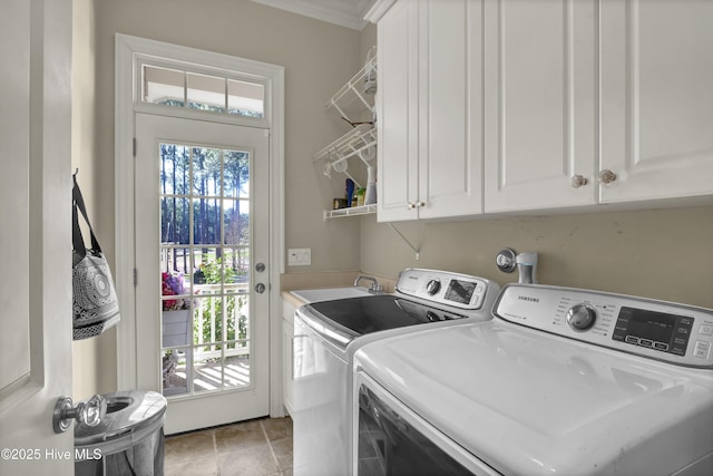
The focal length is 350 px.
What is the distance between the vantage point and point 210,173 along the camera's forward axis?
2.32 meters

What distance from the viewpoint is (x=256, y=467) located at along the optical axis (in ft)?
6.26

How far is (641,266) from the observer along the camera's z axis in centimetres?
104

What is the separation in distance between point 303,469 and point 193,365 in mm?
1182

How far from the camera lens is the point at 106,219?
2.05 meters

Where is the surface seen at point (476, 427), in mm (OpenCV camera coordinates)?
(206, 325, 595)

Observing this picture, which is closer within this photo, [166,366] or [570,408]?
[570,408]

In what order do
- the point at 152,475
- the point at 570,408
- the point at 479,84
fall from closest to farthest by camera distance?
the point at 570,408, the point at 479,84, the point at 152,475

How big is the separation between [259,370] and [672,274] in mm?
2292

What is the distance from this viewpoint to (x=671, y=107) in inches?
27.0

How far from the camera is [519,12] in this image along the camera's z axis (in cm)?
99

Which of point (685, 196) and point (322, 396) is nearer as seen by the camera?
point (685, 196)

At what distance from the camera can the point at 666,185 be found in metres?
0.69

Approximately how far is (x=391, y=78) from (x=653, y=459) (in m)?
1.60

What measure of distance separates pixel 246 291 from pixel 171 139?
1.10 m

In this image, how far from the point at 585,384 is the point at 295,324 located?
1222 millimetres

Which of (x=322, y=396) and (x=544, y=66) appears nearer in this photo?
(x=544, y=66)

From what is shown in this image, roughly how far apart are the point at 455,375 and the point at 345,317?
0.65 meters

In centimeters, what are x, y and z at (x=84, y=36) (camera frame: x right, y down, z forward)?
(-139, -103, 177)

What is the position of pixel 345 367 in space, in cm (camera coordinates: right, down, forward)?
(-3, 42, 112)

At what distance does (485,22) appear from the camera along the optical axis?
1.11 meters

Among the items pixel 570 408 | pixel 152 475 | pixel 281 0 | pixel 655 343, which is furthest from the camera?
pixel 281 0

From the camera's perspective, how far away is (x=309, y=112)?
257 centimetres
